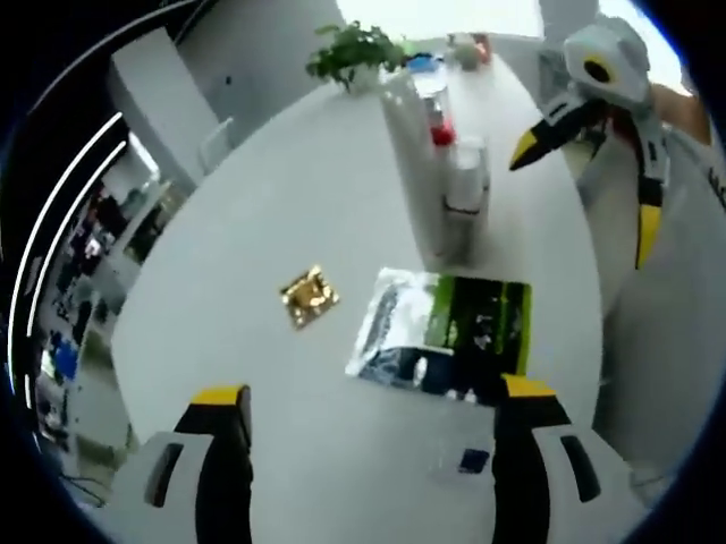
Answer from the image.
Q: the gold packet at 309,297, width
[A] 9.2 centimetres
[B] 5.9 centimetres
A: [B]
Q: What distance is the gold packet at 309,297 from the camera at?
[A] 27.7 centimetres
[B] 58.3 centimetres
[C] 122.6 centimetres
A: [A]
